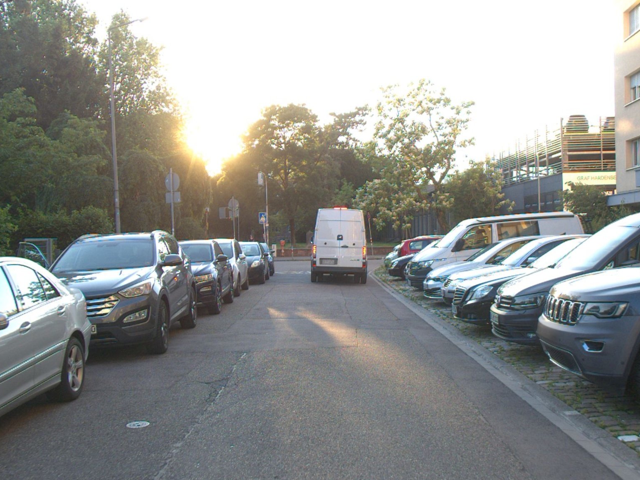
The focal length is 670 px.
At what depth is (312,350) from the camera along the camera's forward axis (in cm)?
916

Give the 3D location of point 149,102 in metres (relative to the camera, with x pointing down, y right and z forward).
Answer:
(-10.03, -13.02, 51.91)

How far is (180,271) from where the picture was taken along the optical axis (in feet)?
35.6

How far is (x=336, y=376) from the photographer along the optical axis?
7.51 meters

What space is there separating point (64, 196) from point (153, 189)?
3918 mm

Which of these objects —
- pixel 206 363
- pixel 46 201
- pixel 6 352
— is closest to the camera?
pixel 6 352

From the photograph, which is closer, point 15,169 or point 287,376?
point 287,376

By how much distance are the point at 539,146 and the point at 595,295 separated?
175ft

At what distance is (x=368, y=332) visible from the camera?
11.1 metres

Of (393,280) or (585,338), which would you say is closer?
(585,338)

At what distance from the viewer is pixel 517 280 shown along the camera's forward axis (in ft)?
29.6

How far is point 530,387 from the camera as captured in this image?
714 cm

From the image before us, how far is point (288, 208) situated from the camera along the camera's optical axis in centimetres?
6863

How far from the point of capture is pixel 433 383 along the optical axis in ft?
23.5

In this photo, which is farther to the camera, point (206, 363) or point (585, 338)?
point (206, 363)

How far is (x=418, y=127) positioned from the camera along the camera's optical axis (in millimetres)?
47673

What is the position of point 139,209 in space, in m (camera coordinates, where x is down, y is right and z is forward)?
(-1.29, -7.96, 29.92)

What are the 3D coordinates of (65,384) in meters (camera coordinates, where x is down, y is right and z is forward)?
(1.34, -2.48, 6.65)

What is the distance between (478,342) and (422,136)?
3899 cm

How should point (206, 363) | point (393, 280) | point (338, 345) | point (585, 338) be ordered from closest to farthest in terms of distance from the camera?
point (585, 338) → point (206, 363) → point (338, 345) → point (393, 280)

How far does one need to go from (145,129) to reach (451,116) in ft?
76.0

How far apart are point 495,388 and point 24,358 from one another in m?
4.56

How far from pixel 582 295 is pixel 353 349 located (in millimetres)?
3894
